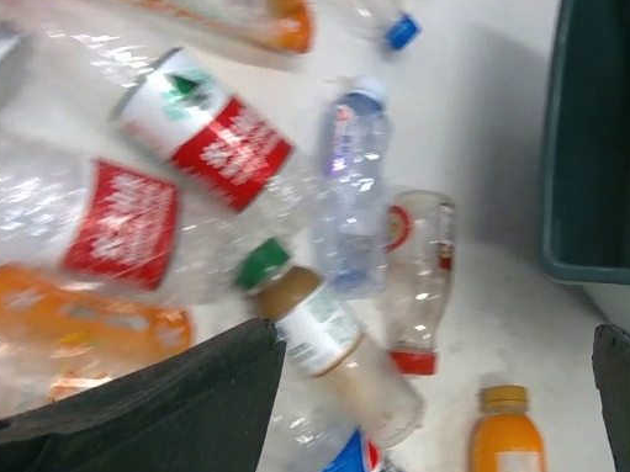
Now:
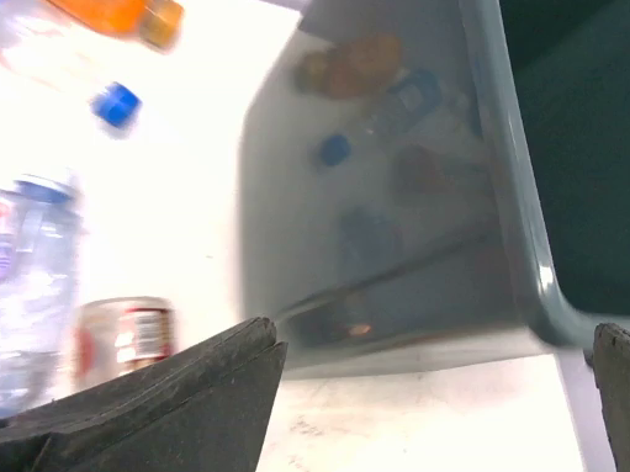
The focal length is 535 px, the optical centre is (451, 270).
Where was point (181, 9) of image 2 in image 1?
out of view
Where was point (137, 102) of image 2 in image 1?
[416, 30]
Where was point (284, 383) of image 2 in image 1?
[495, 288]
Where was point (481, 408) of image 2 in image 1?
hidden
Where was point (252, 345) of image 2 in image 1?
on the gripper
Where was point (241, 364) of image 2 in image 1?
on the gripper
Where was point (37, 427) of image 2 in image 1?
on the gripper
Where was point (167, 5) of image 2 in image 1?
out of view
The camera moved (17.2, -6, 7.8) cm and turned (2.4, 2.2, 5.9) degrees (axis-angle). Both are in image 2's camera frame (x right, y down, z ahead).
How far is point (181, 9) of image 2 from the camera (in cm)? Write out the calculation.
In image 1: out of view, so can't triangulate
Depth by eye ~ 45.0 cm
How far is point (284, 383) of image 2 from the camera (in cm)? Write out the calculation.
In image 1: (495, 288)
Lens distortion: small
With the camera's turn undone = (495, 288) rotated by (-2.4, -2.2, -5.9) degrees = (477, 307)
Disparity in x = 477 - 284 = 193 px
Pixels from centre = 477 - 451 = 26 px
Depth = (focal length * move right - pixels from centre * move ahead) / disparity = (535 * 17.2 - 26 * 7.8) / 193 = (9202 - 202.8) / 193 = 8999.2 / 193 = 46.6 cm
